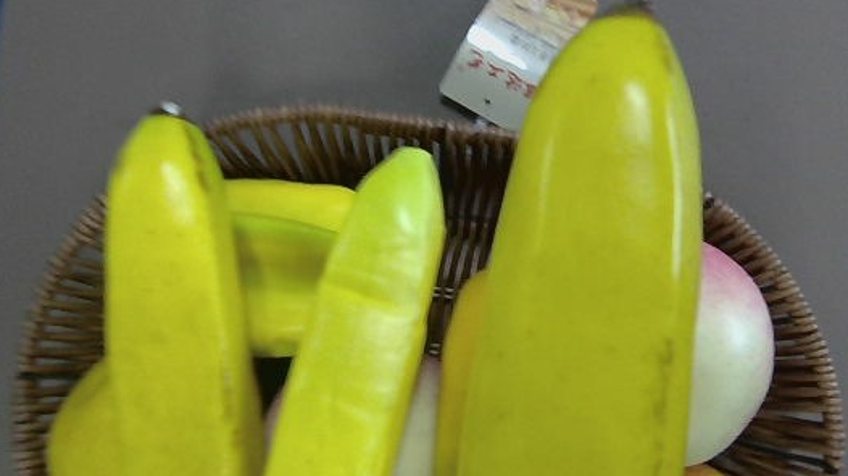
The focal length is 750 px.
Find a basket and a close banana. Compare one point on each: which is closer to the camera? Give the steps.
Basket: at (784, 462), depth ≈ 29.3 cm
Close banana: at (576, 405), depth ≈ 13.7 cm
Compare the depths: 13.7 < 29.3
Closer: close banana
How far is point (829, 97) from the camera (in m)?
0.333
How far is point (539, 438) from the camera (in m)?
0.139
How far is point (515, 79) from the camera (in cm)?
32.3
